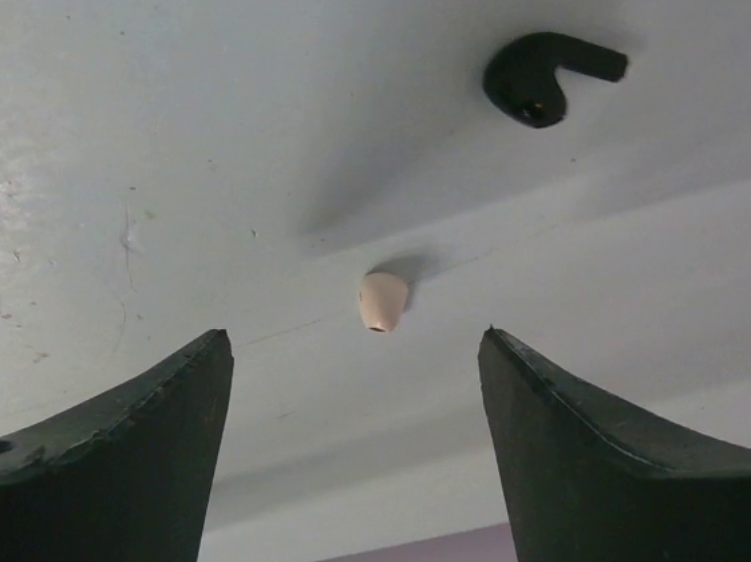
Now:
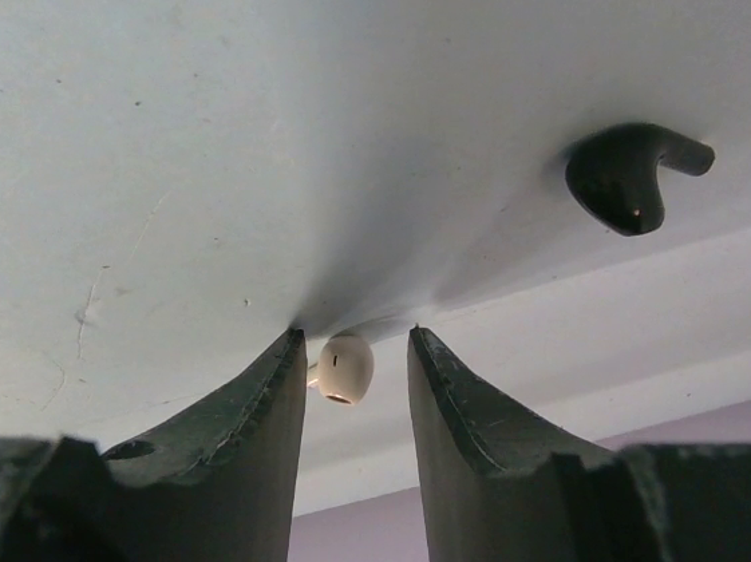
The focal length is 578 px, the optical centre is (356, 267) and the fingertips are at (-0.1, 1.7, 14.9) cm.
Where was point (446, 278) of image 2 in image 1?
[437, 212]
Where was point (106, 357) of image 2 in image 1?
[154, 292]
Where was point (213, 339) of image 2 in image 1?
[237, 275]
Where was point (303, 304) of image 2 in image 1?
[305, 237]
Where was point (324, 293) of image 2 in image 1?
[321, 224]
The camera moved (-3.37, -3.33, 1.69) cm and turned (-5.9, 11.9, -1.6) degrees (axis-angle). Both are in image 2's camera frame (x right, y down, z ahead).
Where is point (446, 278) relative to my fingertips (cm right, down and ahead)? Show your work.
In image 1: (437, 212)
Lens distortion: small
Corrected for the turn = (437, 212) rotated by (5.9, -11.9, 1.6) degrees = (319, 152)
Shift in x = 319 - 446 = -127 px
Pixels from centre = 319 - 356 = -37 px
Depth = (focal length * move right - pixels from centre * move ahead) / shift = (578 * (-3.37) - (-37) * 1.69) / (-127) = (-1947.86 - (-62.53)) / (-127) = -1885.33 / (-127) = 14.8 cm
Right of the camera = (x - centre x) * depth / focal length = (446 - 356) * 14.8 / 578 = 2.3 cm
Down from the camera = (y - centre y) * depth / focal length = (278 - 267) * 14.8 / 578 = 0.3 cm
From the fingertips = (right, down, depth) - fingertips = (2.3, 0.3, 14.8) - (-0.1, 1.7, 14.9) = (2.4, -1.4, -0.1) cm
Between the fingers? maybe
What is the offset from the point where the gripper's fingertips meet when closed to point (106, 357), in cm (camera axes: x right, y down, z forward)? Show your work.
In image 1: (154, 292)
Lens distortion: small
Corrected for the turn = (154, 292) rotated by (5.9, -11.9, 1.6) degrees = (6, 224)
Shift in y = 224 - 357 = -133 px
Pixels from centre = 224 - 267 = -43 px
Depth = (focal length * move down - pixels from centre * move ahead) / shift = (578 * (-3.33) - (-43) * 1.69) / (-133) = (-1924.74 - (-72.67)) / (-133) = -1852.07 / (-133) = 13.9 cm
Right of the camera = (x - centre x) * depth / focal length = (106 - 356) * 13.9 / 578 = -6.0 cm
Down from the camera = (y - centre y) * depth / focal length = (357 - 267) * 13.9 / 578 = 2.2 cm
From the fingertips = (right, down, depth) - fingertips = (-6.0, 2.2, 13.9) - (-0.1, 1.7, 14.9) = (-5.9, 0.5, -1.0) cm
Between the fingers? no
